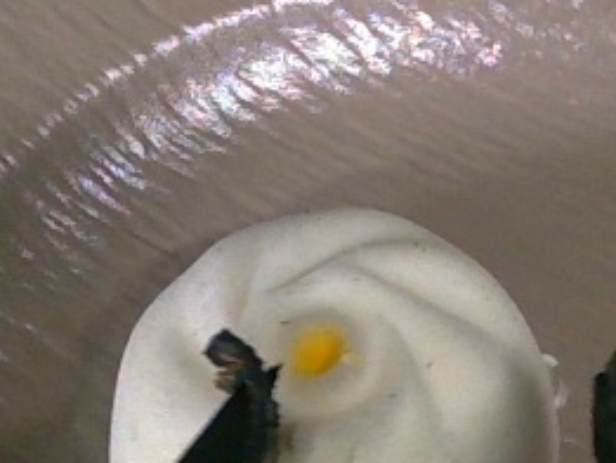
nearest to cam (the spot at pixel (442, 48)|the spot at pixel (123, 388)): The spot at pixel (123, 388).
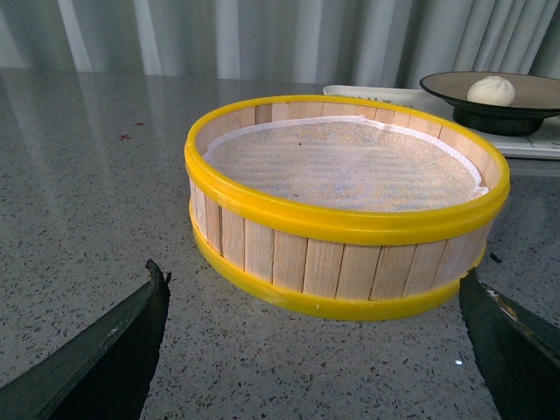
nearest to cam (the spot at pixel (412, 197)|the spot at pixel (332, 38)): The spot at pixel (412, 197).
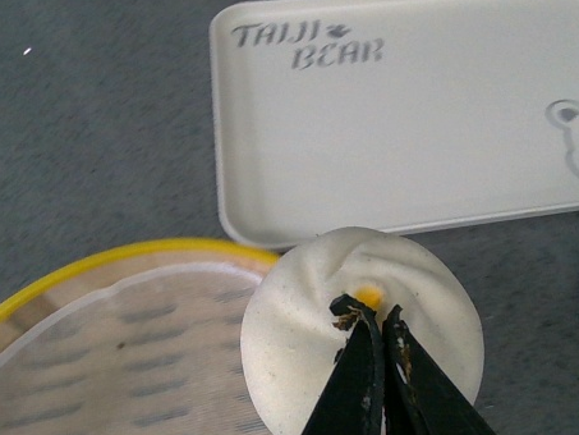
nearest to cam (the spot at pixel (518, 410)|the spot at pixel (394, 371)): The spot at pixel (394, 371).
